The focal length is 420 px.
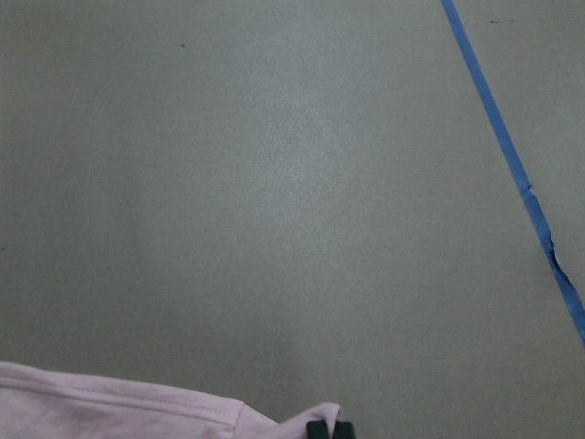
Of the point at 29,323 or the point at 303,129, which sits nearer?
the point at 29,323

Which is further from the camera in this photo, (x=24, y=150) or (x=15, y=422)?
(x=24, y=150)

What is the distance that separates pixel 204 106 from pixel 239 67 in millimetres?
42

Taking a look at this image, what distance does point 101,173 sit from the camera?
0.855ft

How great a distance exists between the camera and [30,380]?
21.4 cm

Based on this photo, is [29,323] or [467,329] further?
[467,329]

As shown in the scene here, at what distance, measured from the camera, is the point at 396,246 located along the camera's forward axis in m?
0.26

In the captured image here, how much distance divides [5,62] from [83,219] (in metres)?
0.13

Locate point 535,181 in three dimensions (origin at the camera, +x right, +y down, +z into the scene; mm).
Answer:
(166, -25, 290)

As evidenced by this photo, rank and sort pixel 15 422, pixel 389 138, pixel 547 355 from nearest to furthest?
pixel 15 422 → pixel 547 355 → pixel 389 138

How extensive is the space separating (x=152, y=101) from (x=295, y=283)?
155 mm

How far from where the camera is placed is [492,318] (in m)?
0.25

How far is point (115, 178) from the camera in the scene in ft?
0.85

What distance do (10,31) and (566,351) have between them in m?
0.42

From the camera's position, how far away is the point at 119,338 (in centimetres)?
22.6

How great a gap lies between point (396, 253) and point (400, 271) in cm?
1.1

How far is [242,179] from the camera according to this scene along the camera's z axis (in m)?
0.27

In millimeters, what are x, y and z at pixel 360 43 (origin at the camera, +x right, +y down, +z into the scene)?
(51, -133, 323)

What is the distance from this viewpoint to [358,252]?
0.844 ft

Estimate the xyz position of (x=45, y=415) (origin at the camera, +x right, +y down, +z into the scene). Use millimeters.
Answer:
(-123, 98, 208)

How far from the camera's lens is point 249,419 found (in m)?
0.21

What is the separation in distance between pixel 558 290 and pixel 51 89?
0.35 m

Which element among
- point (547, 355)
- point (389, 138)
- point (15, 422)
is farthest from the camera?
point (389, 138)
